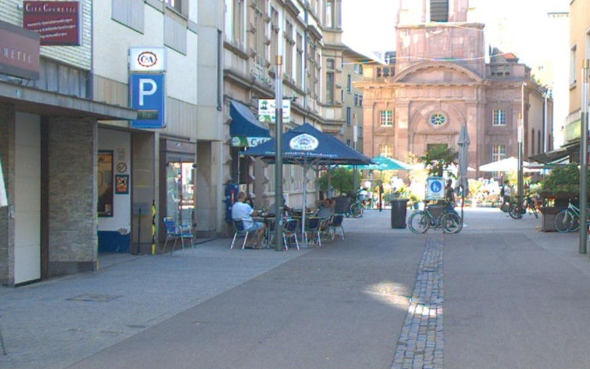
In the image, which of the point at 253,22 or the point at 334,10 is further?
the point at 334,10

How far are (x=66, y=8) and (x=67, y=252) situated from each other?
16.1ft

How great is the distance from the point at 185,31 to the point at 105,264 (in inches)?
288

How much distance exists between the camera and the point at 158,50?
2226 cm

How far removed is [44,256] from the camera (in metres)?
19.6

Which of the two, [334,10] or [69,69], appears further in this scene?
[334,10]

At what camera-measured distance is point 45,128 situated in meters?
19.7

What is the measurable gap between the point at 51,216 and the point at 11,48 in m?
5.93

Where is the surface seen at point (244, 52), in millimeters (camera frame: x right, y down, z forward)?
(-1535, -3888, 34544)

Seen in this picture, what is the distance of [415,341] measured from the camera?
11761mm

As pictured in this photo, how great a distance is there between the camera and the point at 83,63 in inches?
756

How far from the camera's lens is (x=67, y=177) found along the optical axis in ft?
64.5

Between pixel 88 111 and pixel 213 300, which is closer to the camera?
pixel 213 300

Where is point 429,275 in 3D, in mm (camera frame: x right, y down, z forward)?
(2469, 1599, 20092)

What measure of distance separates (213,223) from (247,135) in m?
3.26

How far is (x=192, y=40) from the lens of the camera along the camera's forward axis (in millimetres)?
27863

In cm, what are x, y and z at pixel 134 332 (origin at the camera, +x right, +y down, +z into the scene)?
(-168, 150, 1194)

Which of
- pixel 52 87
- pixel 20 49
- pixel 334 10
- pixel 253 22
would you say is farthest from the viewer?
pixel 334 10

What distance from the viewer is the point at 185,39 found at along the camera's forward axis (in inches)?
1063

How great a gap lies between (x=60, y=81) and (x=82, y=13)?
7.45ft

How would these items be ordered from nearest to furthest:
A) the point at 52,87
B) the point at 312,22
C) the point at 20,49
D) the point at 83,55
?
the point at 20,49, the point at 52,87, the point at 83,55, the point at 312,22

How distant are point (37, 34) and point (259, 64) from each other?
21.5 m

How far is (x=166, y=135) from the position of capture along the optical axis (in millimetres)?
25382
